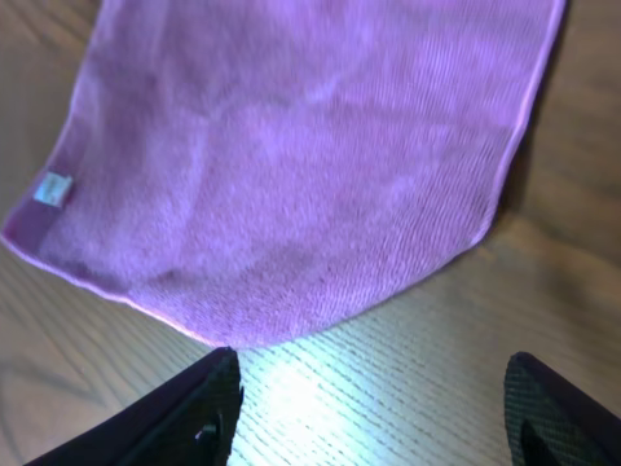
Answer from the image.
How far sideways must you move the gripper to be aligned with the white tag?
8.6 inches to the left

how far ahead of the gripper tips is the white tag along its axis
About 7.7 inches

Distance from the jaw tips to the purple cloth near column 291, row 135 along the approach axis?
About 6.2 inches

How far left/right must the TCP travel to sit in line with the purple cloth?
1.7 inches to the left

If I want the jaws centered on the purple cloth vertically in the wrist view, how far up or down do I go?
0.9 inches up

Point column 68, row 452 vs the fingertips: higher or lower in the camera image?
Lower

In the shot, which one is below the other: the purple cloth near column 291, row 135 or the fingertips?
The fingertips

